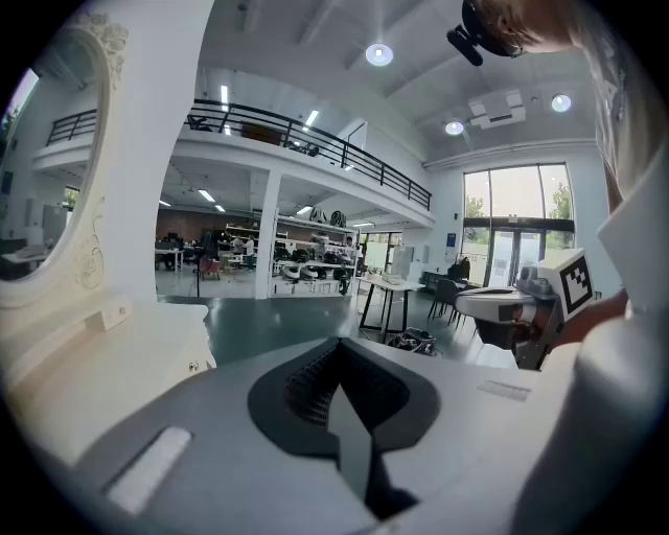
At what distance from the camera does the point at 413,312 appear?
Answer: about 2.84 meters
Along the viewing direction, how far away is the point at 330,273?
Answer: about 3.60 meters
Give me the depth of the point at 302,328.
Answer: about 1.96 meters
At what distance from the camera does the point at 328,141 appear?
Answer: about 3.04 meters
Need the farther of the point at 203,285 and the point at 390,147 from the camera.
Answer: the point at 390,147
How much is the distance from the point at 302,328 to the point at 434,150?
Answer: about 6.83 meters
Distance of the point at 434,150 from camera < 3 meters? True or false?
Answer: false
